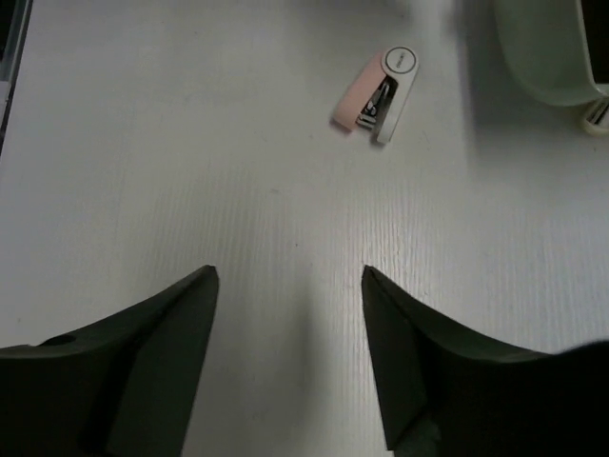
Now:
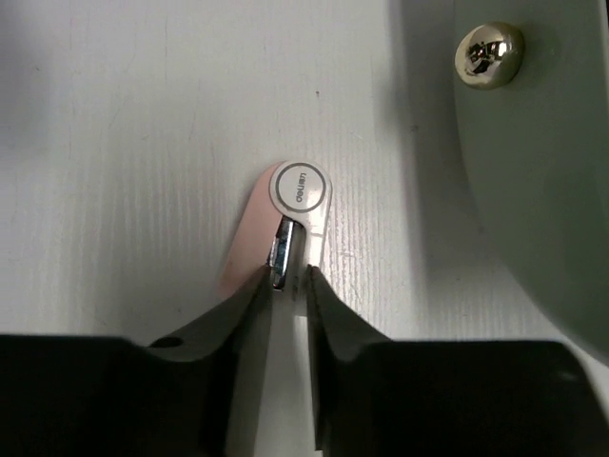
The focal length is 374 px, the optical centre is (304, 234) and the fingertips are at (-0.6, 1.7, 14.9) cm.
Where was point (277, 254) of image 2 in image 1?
[374, 101]
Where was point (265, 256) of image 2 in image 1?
[367, 98]
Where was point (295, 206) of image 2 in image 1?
[395, 69]
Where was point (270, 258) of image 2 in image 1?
[371, 103]
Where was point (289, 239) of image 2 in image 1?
[383, 92]
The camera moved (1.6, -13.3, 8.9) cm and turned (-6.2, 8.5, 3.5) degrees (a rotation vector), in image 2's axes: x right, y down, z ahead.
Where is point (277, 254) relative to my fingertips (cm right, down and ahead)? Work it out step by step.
Match in image 1: (374, 101)
Lens distortion: small
With the camera's turn undone = (374, 101) rotated by (6.2, -8.5, -3.5) degrees = (310, 53)
Parallax in y = 53 - 254 = -201 px
Pixels from centre = 53 - 234 = -181 px
Depth = (focal length × move down - pixels from centre × move ahead) / parallax = (374 × (-13.3) - (-181) × 8.9) / (-201) = (-4974.2 - (-1610.9)) / (-201) = -3363.3 / (-201) = 16.7 cm
Right of the camera = (x - centre x) × depth / focal length = (277 - 304) × 16.7 / 374 = -1.2 cm
Down from the camera = (y - centre y) × depth / focal length = (254 - 234) × 16.7 / 374 = 0.9 cm
From the fingertips = (right, down, depth) - fingertips = (-1.2, 0.9, 16.7) - (-0.6, 1.7, 14.9) = (-0.6, -0.8, 1.8) cm
Between the fingers? no
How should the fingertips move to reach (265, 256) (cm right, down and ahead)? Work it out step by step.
Match in image 1: (367, 98)
Lens distortion: small
With the camera's turn undone = (367, 98) rotated by (6.2, -8.5, -3.5) degrees = (303, 50)
Parallax in y = 50 - 256 = -206 px
Pixels from centre = 50 - 234 = -184 px
Depth = (focal length × move down - pixels from centre × move ahead) / parallax = (374 × (-13.3) - (-184) × 8.9) / (-206) = (-4974.2 - (-1637.6)) / (-206) = -3336.6 / (-206) = 16.2 cm
Right of the camera = (x - centre x) × depth / focal length = (265 - 304) × 16.2 / 374 = -1.7 cm
Down from the camera = (y - centre y) × depth / focal length = (256 - 234) × 16.2 / 374 = 1.0 cm
From the fingertips = (right, down, depth) - fingertips = (-1.7, 1.0, 16.2) - (-0.6, 1.7, 14.9) = (-1.1, -0.7, 1.3) cm
Between the fingers? maybe
